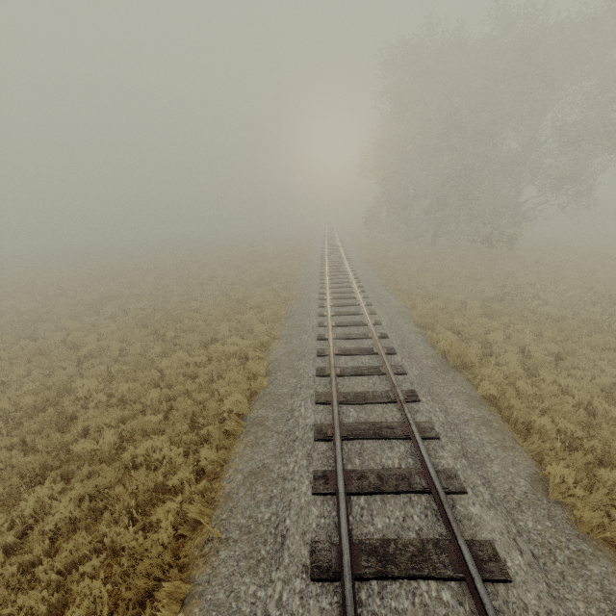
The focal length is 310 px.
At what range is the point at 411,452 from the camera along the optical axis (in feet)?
19.2

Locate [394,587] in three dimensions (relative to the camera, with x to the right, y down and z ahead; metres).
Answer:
(1.07, 3.48, 3.83)

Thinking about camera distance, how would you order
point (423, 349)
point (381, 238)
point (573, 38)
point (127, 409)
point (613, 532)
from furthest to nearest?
1. point (381, 238)
2. point (573, 38)
3. point (423, 349)
4. point (127, 409)
5. point (613, 532)

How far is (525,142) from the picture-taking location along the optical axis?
2077 centimetres

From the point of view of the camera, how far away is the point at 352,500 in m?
4.98

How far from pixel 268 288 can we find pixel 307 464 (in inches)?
593

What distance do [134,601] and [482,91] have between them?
33.6 m

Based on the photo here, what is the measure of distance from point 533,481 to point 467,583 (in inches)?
99.4

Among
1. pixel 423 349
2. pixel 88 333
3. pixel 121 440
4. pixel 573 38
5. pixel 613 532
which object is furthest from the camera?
pixel 573 38

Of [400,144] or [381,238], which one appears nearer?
[400,144]

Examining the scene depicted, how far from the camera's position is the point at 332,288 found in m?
17.5

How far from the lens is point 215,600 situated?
3945 mm

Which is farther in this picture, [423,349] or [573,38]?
[573,38]

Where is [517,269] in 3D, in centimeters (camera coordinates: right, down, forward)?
(1432, -267, 2106)

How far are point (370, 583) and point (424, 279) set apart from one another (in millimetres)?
17555

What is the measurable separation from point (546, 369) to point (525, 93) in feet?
65.2

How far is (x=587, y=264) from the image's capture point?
20.9 meters

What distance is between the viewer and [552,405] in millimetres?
7523

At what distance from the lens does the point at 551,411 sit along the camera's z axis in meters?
6.85

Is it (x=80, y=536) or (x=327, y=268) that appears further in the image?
(x=327, y=268)

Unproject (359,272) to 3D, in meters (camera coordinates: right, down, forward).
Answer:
(3.52, -2.40, 21.08)

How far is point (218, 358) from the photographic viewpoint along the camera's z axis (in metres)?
10.9
